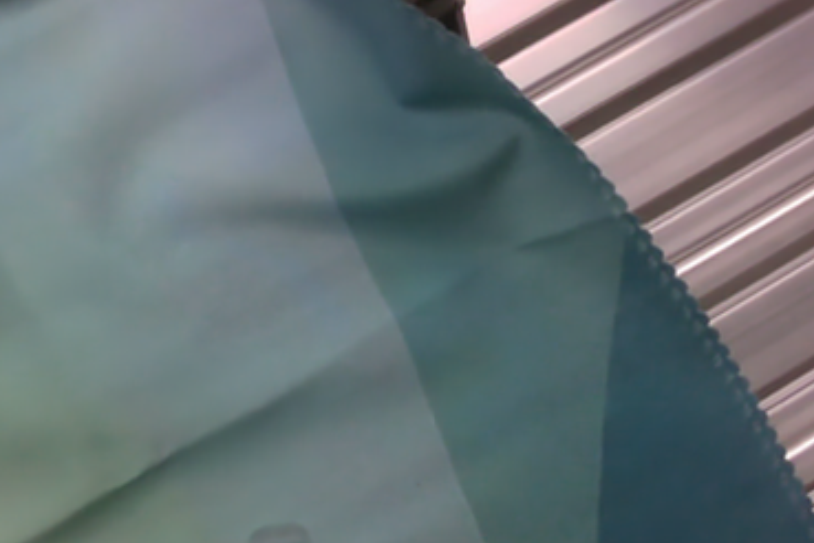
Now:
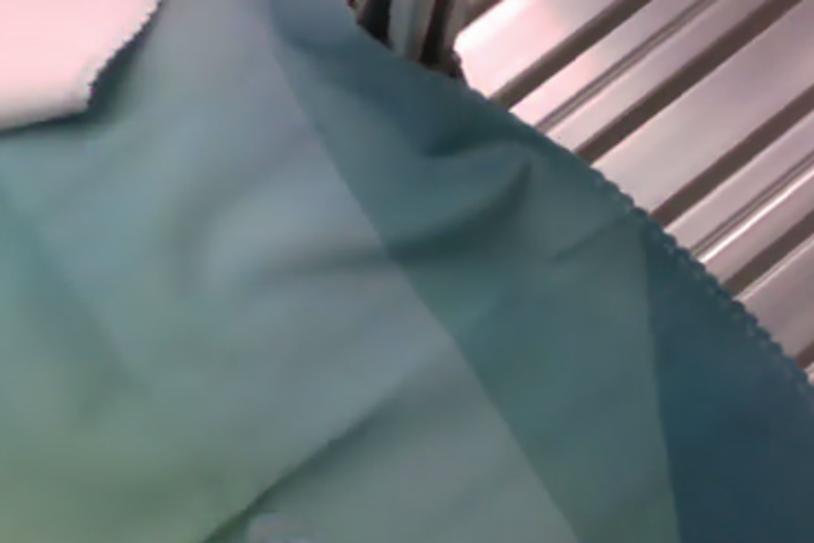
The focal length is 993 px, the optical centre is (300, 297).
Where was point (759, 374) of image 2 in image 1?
[716, 406]
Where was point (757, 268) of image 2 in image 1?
[739, 285]
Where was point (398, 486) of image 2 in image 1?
[309, 473]
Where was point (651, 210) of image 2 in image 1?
[636, 206]
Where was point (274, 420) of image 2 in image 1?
[183, 383]
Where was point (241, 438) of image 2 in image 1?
[143, 398]
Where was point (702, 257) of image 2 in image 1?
[681, 266]
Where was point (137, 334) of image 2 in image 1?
[38, 262]
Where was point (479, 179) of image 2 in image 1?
[457, 145]
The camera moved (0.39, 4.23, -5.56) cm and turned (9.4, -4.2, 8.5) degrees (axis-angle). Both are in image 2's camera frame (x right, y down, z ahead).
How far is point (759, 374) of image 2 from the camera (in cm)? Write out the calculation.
In image 1: (716, 406)
Lens distortion: small
Corrected for the turn = (716, 406) rotated by (-9.4, 4.2, -8.5) degrees = (842, 508)
Parallax in y = 508 - 374 = 134 px
Pixels from centre = 508 - 297 = 211 px
Depth = (focal length * move down - pixels from centre * move ahead) / parallax = (993 * 4.23 - 211 * (-5.56)) / 134 = (4200.39 - (-1173.16)) / 134 = 5373.55 / 134 = 40.1 cm
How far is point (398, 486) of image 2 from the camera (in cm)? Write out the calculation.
In image 1: (309, 473)
Lens distortion: small
Corrected for the turn = (309, 473) rotated by (-9.4, 4.2, -8.5) degrees = (424, 639)
Parallax in y = 639 - 486 = 153 px
Pixels from centre = 639 - 297 = 342 px
Depth = (focal length * move down - pixels from centre * move ahead) / parallax = (993 * 4.23 - 342 * (-5.56)) / 153 = (4200.39 - (-1901.52)) / 153 = 6101.91 / 153 = 39.9 cm
